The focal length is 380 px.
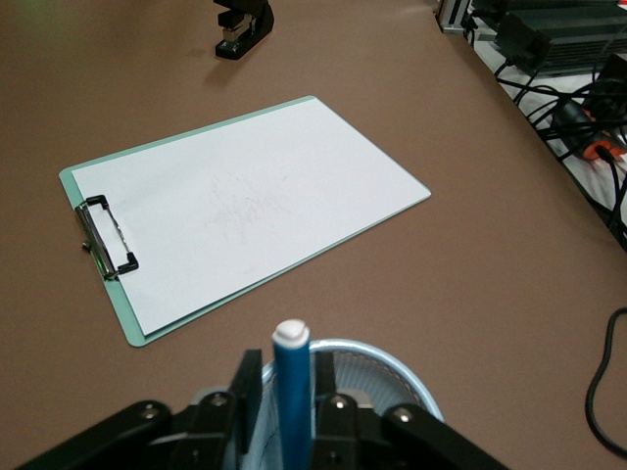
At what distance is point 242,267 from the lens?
31.4cm

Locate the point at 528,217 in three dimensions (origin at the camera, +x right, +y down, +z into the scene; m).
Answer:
(0.217, -0.019, 0.384)

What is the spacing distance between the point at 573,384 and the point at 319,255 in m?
0.214

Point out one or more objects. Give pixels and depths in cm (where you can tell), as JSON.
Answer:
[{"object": "white clipboard", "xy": [245, 206], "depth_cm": 36.0}, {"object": "blue marker", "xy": [291, 391], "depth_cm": 13.8}, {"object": "light-blue mesh cup", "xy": [392, 377]}]

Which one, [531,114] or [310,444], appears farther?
[531,114]

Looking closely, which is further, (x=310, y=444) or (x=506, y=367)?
(x=506, y=367)

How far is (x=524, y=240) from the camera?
1.192 feet

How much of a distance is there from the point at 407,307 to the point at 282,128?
259 mm

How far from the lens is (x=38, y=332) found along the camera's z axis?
0.267m

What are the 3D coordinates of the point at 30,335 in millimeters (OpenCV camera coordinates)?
(-202, 70, 266)

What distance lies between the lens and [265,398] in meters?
0.165

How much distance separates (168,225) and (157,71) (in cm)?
29.4

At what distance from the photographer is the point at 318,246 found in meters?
0.336

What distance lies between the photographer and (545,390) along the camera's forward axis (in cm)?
26.9

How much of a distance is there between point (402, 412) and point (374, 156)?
1.151ft

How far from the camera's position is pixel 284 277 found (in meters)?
0.314

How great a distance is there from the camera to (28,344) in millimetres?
262

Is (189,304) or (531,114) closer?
(189,304)
